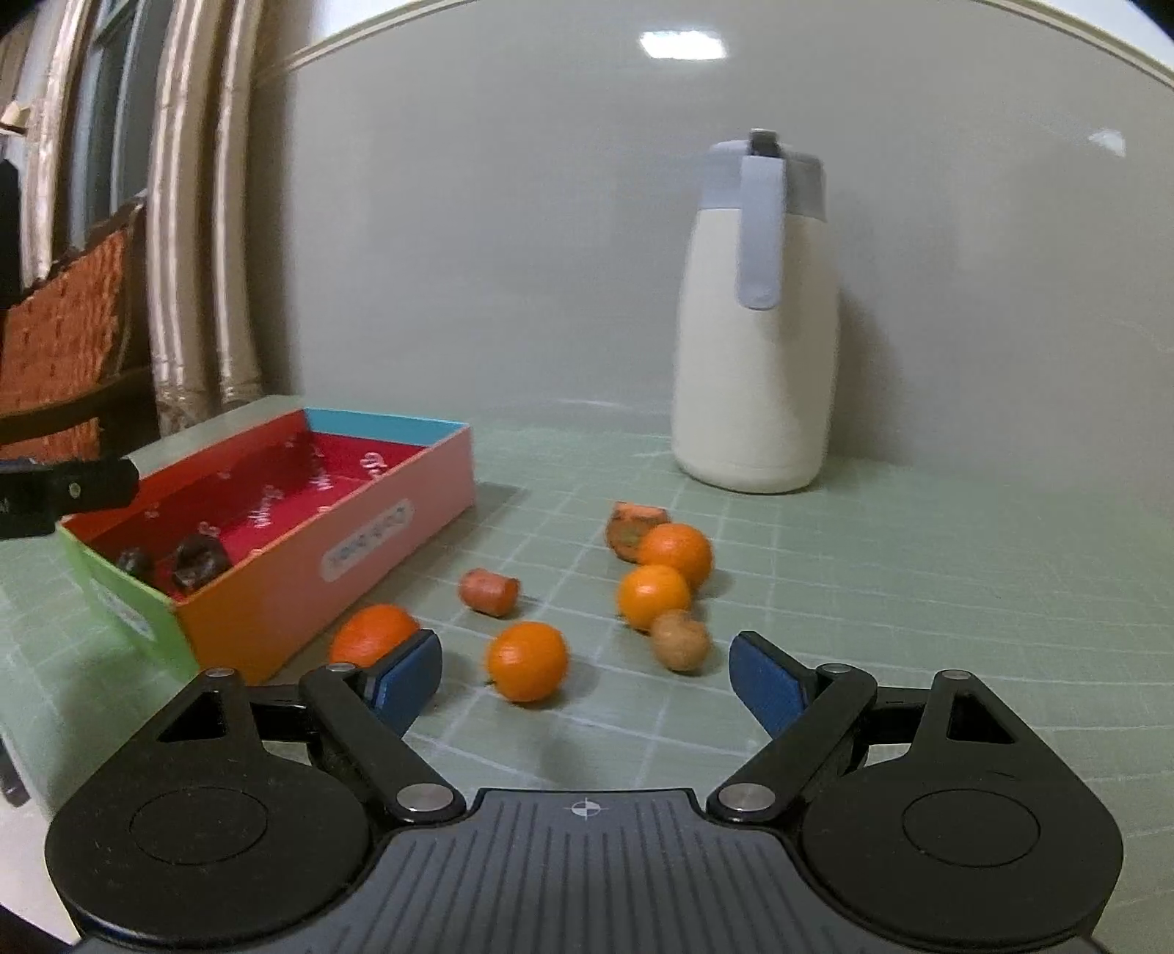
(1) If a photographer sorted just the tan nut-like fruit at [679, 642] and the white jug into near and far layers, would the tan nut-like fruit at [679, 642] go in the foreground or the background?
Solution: the foreground
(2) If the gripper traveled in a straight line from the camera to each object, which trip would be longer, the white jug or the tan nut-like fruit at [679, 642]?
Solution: the white jug
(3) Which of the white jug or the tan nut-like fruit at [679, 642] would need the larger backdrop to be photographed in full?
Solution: the white jug
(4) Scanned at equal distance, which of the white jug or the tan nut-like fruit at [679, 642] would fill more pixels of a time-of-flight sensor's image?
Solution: the white jug
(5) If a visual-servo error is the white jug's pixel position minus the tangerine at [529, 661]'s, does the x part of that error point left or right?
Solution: right
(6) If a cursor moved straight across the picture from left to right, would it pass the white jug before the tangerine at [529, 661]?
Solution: no
